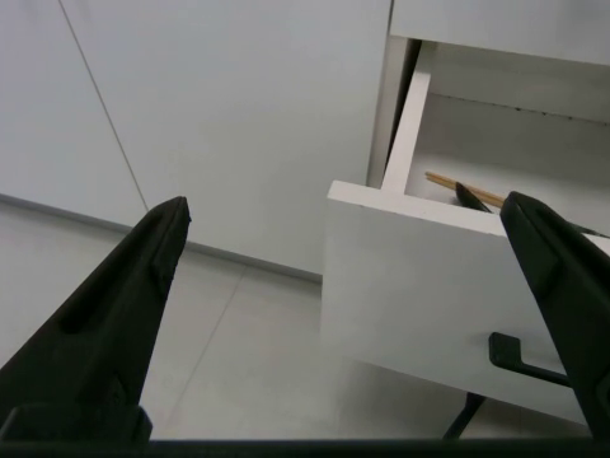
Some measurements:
1. The point at 286,398 is how far from the camera?
A: 0.672 metres
B: 0.413 metres
A
2. Depth comparison between the point at 427,319 and the point at 540,113: which is farther?
A: the point at 540,113
B: the point at 427,319
A
3. Estimate the distance between the camera and the point at 336,263.
A: 0.294 metres
B: 0.565 metres
A
